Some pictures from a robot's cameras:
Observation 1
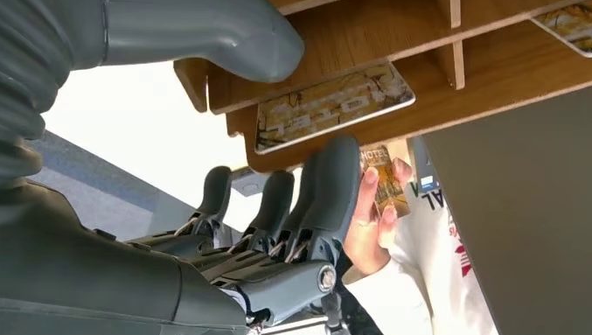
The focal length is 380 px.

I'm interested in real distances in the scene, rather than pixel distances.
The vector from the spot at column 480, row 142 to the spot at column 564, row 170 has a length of 7 centimeters.
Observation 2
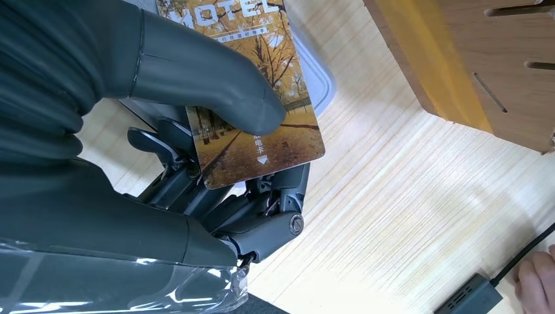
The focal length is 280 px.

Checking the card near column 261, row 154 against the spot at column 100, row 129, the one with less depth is the card near column 261, row 154.
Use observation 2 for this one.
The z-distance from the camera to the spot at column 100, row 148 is 18 centimeters.
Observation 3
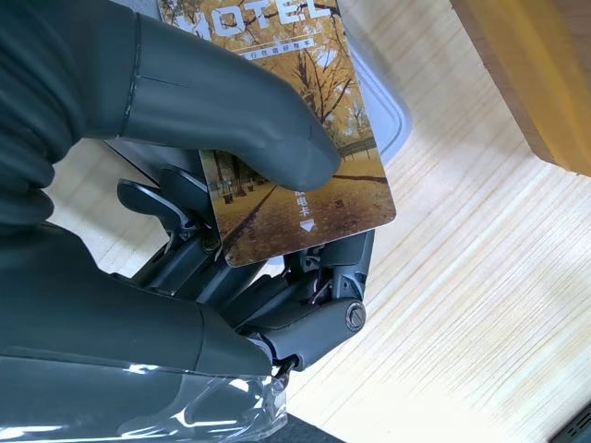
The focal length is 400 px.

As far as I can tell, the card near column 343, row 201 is 13 centimeters from the camera.
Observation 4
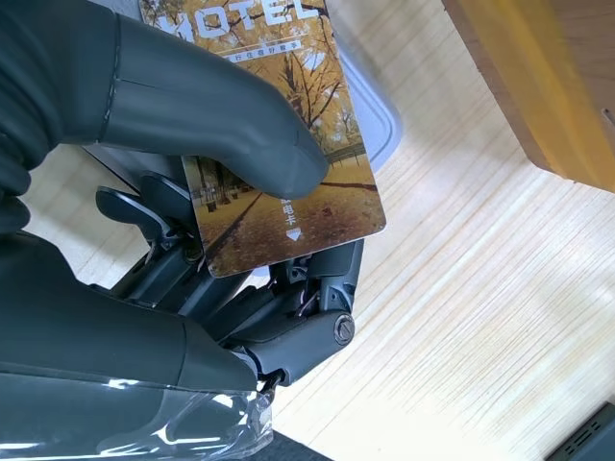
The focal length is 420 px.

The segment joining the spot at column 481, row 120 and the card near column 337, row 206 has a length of 13 centimeters.
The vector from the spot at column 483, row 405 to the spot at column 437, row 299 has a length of 10 centimeters.
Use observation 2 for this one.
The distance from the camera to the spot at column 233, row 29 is 13 centimeters.
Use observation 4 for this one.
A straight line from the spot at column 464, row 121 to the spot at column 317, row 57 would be 11 centimeters long.
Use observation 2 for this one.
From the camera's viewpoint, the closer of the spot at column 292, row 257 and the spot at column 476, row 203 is the spot at column 292, row 257.
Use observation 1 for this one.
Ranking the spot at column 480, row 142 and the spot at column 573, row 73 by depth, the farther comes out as the spot at column 480, row 142.
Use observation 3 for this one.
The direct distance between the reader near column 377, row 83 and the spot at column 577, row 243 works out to 19 centimeters.
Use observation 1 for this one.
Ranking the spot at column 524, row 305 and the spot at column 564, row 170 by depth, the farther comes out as the spot at column 564, row 170.
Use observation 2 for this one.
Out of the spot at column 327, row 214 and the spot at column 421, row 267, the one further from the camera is the spot at column 421, row 267.
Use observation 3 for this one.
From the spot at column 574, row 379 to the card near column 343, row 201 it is 29 centimeters.
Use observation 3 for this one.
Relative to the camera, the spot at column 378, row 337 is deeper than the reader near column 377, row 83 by 8 centimeters.
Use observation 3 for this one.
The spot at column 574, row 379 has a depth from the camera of 29 centimeters.
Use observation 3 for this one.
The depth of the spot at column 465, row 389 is 27 centimeters.
